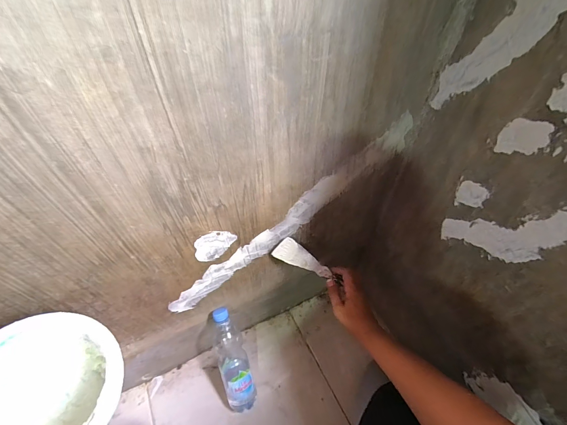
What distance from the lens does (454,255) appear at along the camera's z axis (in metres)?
0.518

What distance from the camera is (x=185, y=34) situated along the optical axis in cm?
24.9

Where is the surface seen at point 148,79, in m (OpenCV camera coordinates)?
(-0.122, -0.120, 0.259)

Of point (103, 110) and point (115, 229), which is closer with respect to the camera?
point (103, 110)

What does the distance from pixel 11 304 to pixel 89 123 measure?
270mm

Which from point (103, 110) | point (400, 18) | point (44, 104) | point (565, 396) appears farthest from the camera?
point (565, 396)

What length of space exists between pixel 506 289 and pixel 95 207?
0.582 metres

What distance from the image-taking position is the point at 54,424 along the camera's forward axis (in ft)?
1.126

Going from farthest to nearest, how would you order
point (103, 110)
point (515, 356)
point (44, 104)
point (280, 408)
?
point (280, 408) → point (515, 356) → point (103, 110) → point (44, 104)

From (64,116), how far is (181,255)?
25.1 centimetres

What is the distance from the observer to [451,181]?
468mm

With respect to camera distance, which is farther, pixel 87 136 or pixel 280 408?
pixel 280 408

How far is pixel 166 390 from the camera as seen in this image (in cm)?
70.1

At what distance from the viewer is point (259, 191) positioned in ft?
1.408

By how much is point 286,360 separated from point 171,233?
0.519 meters

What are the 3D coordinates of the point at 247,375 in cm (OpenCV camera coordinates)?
(-8.1, 36.5, 64.0)

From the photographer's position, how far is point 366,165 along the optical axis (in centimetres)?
50.6

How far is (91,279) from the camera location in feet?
1.284

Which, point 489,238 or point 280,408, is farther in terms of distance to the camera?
point 280,408

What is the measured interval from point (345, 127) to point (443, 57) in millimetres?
167

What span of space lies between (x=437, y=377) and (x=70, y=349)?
19.42 inches

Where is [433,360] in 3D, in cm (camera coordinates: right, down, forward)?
(34.3, 33.9, 65.3)

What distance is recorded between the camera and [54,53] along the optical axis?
0.711ft
